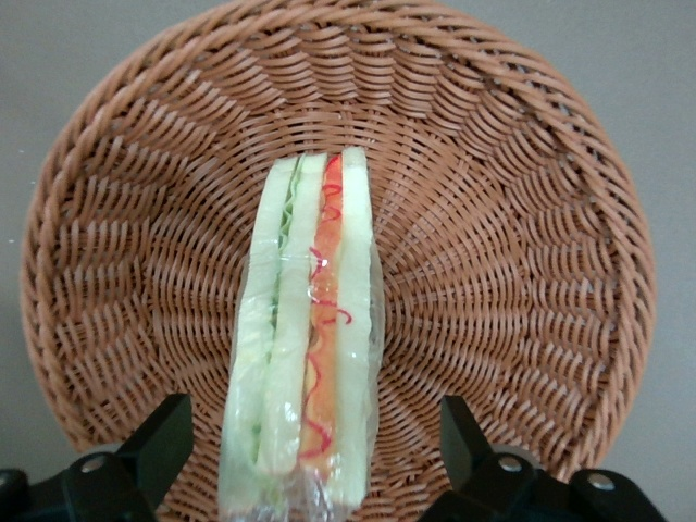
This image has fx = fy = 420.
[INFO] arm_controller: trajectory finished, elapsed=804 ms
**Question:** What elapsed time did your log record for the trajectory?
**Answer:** 804 ms

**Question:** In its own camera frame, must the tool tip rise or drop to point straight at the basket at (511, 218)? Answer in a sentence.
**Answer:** Head up to aim at the basket at (511, 218).

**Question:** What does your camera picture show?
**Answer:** It shows a plastic-wrapped sandwich lying in a round wicker basket, with black gripper fingers at the lower edge.

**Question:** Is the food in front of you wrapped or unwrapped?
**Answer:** Wrapped in clear plastic

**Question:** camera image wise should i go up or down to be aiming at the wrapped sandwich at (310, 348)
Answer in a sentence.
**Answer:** The gripper should go up.

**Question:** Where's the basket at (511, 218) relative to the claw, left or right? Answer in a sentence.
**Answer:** I'm going with right.

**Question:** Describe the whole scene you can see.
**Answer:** A round, brown woven basket sits on a plain grey surface. Inside it lies a sandwich in clear plastic, with pale bread, a green layer and an orange-red filling with red squiggles. Two black gripper fingers reach in from the bottom corners.

